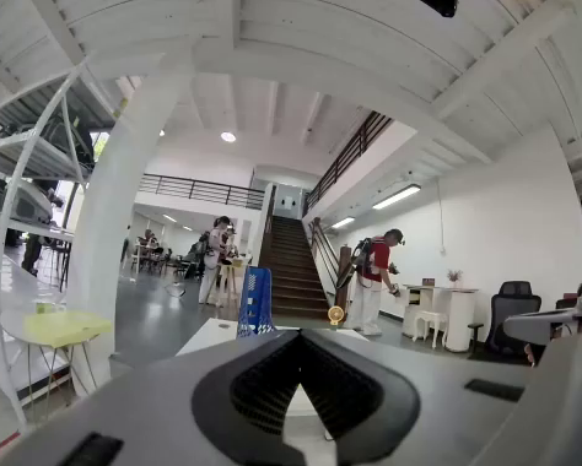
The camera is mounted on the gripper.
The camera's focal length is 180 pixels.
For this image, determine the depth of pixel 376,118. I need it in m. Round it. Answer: 2.80
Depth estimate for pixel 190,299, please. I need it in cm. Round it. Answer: 298
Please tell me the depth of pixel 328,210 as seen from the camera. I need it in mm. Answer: 4656
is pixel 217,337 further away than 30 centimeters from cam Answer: Yes.
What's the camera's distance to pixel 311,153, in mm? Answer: 7957
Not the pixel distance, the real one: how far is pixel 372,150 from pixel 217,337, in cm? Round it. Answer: 302
